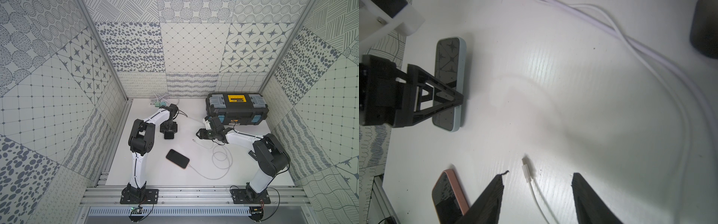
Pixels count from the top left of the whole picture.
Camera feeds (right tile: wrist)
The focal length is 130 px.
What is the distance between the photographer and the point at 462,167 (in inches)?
8.71

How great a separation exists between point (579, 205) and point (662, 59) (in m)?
0.128

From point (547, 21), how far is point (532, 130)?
0.434 ft

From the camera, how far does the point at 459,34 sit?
0.260m

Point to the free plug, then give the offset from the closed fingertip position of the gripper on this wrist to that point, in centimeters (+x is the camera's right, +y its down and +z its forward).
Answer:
(526,170), offset (-1.4, 1.7, 5.7)

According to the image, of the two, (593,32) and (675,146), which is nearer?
(675,146)

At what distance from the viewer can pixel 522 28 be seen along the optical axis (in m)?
0.182

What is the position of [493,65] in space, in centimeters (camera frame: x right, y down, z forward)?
(-7.0, -6.9, 20.4)

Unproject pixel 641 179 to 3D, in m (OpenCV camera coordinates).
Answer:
(0.089, 0.054, 0.106)

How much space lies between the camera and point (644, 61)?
0.110 m

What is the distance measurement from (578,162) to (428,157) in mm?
328

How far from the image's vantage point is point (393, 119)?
15.5 cm

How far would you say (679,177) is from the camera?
9.6 centimetres

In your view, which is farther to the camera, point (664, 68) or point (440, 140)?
point (440, 140)

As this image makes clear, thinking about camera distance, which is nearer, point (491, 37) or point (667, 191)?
point (667, 191)

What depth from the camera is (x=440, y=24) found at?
30.5cm

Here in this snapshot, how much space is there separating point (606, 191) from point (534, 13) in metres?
0.216

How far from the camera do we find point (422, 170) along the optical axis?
0.951 ft
